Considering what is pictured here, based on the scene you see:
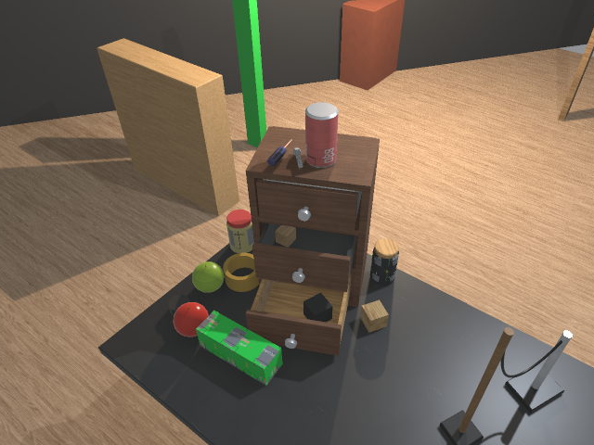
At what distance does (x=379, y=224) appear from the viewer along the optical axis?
269.1cm

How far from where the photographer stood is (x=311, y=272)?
3.424 feet

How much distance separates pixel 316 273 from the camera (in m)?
1.041

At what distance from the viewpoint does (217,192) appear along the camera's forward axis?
267.5cm

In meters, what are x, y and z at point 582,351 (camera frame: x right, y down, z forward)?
(1.279, 0.582, 2.038)

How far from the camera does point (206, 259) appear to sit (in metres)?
2.524

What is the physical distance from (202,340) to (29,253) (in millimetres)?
1910

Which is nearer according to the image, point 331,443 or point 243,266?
point 331,443

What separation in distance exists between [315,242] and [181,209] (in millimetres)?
1810

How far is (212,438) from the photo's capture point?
3.195 feet

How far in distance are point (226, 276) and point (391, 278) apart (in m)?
0.433

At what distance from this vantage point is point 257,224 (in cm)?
109.2

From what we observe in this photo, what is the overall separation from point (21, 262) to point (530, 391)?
2.481 m

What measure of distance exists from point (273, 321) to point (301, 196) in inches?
11.35

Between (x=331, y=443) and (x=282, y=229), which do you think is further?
(x=282, y=229)

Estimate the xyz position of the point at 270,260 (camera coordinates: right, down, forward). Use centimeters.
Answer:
(-5.8, 8.4, 104.7)

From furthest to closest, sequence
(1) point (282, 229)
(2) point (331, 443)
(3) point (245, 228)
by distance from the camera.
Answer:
(3) point (245, 228)
(1) point (282, 229)
(2) point (331, 443)

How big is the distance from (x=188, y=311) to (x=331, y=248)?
371 mm

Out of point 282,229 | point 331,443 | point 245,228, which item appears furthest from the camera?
point 245,228

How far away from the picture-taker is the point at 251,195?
40.75 inches

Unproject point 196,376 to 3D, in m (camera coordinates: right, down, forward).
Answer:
(-0.227, 0.349, 1.078)

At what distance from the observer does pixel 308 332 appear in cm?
104.8

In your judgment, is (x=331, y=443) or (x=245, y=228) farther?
(x=245, y=228)
